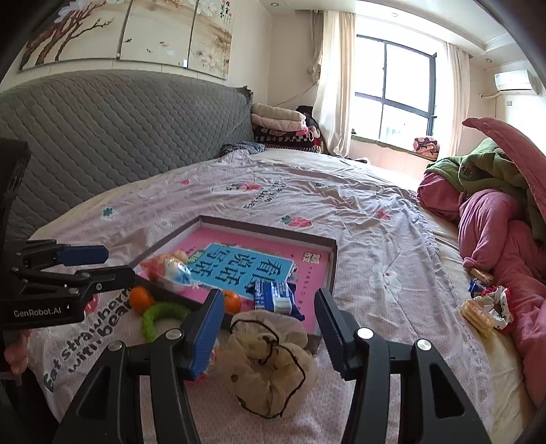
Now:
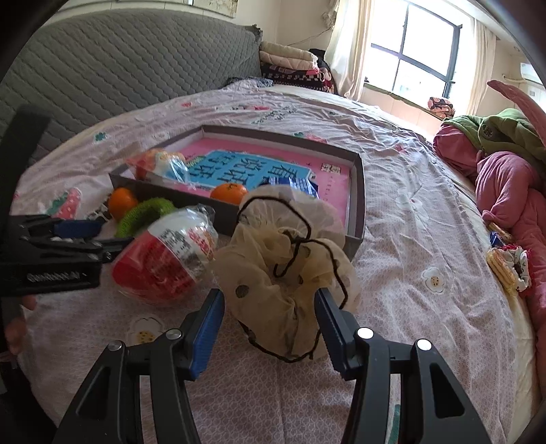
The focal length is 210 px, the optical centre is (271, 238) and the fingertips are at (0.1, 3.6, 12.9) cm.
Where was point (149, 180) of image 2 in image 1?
[161, 283]
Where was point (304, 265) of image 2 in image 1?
[276, 359]
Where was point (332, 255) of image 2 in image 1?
[292, 355]
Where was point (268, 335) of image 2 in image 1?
[253, 403]
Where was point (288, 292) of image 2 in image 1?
[266, 376]
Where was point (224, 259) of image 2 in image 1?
[223, 358]
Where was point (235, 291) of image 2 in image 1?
[230, 377]
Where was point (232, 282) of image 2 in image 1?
[228, 372]
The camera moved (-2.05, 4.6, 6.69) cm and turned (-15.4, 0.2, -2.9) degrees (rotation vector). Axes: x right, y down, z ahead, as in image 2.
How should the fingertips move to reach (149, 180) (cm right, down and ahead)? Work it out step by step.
In image 1: (161, 283)
Lens distortion: too large to triangulate
Depth ≈ 19.2 cm
Right of the camera ≈ -13.1 cm
Down from the camera ≈ -6.3 cm
Offset = (right, down, depth) - fingertips = (-13.1, -6.3, 19.2) - (0.1, 3.6, 12.9) = (-13.2, -9.9, 6.3) cm
If I closed now, would that point be between the fingertips? no
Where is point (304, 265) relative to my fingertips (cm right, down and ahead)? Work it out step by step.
In image 1: (276, 359)
Lens distortion: large, but it mostly cancels out here
With the camera's turn undone = (276, 359) rotated by (15.4, -0.2, 2.9) degrees = (271, 293)
Disparity in x = 271 - 304 = -33 px
Pixels from centre = 271 - 271 = 0 px
Depth = (focal length · move right - pixels from centre · move ahead) / disparity = (210 · (-2.05) - 0 · 6.69) / (-33) = (-430.5 - 0) / (-33) = -430.5 / (-33) = 13.0 cm
Right of the camera = (x - centre x) · depth / focal length = (304 - 271) · 13.0 / 210 = 2.0 cm
Down from the camera = (y - centre y) · depth / focal length = (265 - 238) · 13.0 / 210 = 1.7 cm
Offset = (right, down, depth) - fingertips = (2.0, 1.7, 13.0) - (0.1, 3.6, 12.9) = (1.9, -1.9, 0.1) cm
If I closed now, would that point be between the fingertips? no
